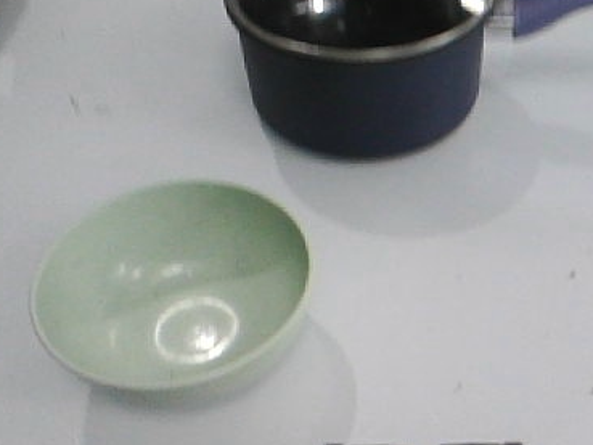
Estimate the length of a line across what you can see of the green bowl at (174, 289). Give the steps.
Actual span ≈ 13.4 cm
Edges: (34, 286), (307, 286)
Apparent span = 307 − 34 = 273 px
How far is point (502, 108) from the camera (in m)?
0.566
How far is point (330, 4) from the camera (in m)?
0.509
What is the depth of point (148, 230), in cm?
45.9
